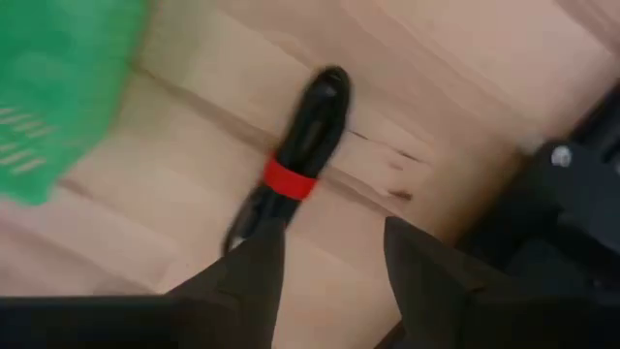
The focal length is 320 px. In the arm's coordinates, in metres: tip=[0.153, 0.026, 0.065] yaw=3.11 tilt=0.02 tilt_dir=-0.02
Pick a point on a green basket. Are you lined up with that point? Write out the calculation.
Green basket: at (68, 38)
Going straight down, the gripper lands at: (330, 166)
Offset right in the picture: about -0.132 m
Offset up in the picture: about 0.065 m
Picture right, in the arm's axes = (cos(yaw), sin(yaw)) = (cos(3.11), sin(3.11)) = (-1.000, 0.032)
Picture up, in the arm's axes = (-sin(yaw), cos(yaw)) = (-0.032, -1.000)
Move = offset right * picture right + offset up * picture up = -0.132 * (-1.000, 0.032) + 0.065 * (-0.032, -1.000) = (0.130, -0.069) m
Goal = tip + move = (0.153, 0.026) + (0.130, -0.069) = (0.283, -0.043) m
Length of the move = sqrt(0.130^2 + (-0.069)^2) = 0.147 m
Lined up (within 0.02 m)? 0.147 >= 0.02, so no
